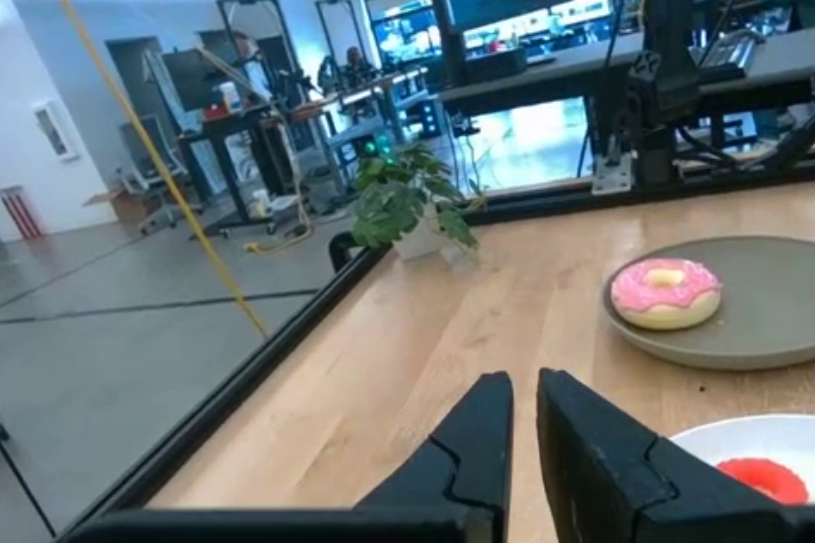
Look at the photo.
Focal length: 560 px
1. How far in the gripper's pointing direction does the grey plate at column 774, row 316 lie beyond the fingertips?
11.6 in
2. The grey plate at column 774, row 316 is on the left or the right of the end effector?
Right
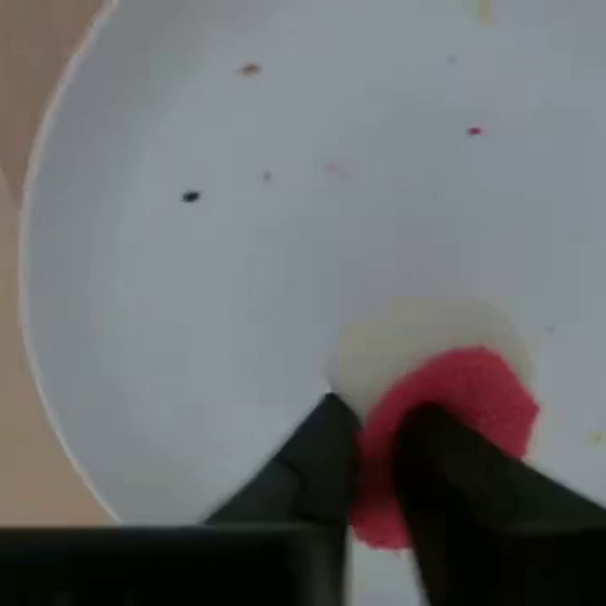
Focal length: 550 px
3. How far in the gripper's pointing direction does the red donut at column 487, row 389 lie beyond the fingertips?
0.3 in
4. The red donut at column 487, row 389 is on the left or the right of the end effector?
Right
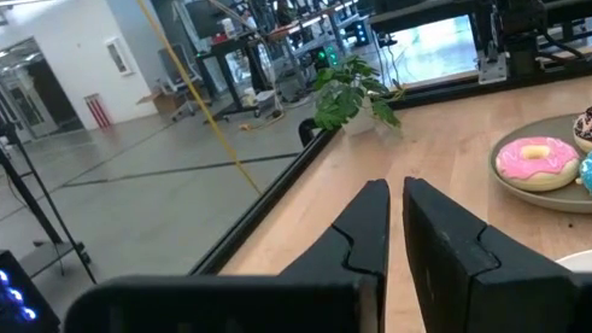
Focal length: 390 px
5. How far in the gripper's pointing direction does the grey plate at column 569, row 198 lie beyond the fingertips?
9.5 in
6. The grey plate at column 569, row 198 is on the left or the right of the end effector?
Right
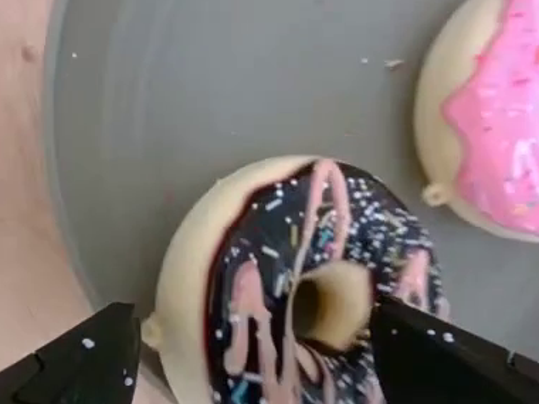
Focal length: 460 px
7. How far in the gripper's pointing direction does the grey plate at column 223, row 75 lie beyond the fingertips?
1.5 in
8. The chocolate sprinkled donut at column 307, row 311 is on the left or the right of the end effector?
Right
